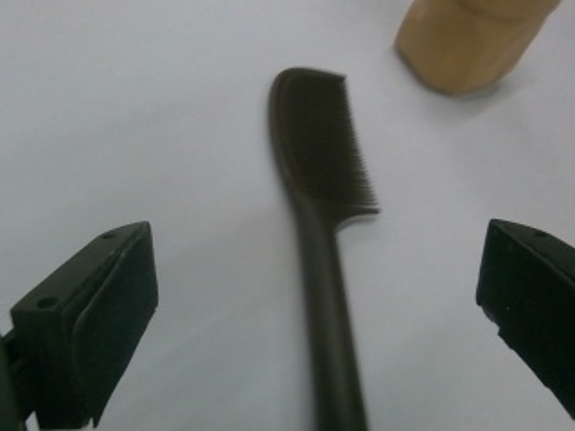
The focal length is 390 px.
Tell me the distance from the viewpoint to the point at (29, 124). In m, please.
0.188
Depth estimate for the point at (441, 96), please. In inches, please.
10.4
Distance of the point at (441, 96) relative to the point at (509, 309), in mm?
213
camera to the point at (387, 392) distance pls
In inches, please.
6.5
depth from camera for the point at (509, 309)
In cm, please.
8.7
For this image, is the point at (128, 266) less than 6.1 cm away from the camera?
No.
